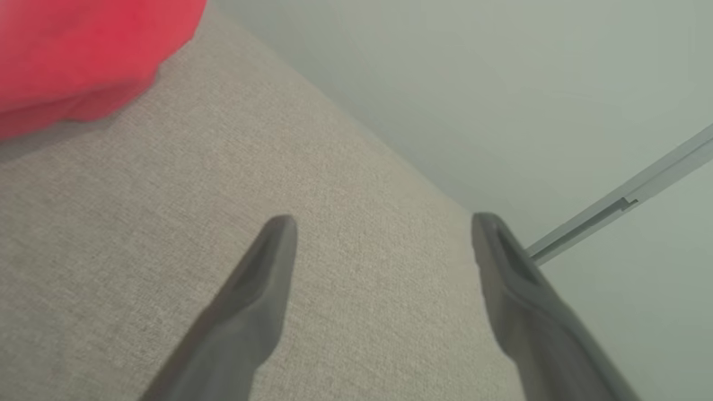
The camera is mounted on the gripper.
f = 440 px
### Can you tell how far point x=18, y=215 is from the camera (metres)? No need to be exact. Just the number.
0.18

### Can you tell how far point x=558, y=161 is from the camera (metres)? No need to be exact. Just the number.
0.79

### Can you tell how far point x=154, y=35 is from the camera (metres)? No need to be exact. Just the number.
0.21

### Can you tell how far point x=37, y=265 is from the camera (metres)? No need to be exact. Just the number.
0.18

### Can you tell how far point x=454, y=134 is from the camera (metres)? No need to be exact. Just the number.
0.78

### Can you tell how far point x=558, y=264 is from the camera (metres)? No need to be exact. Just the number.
0.92

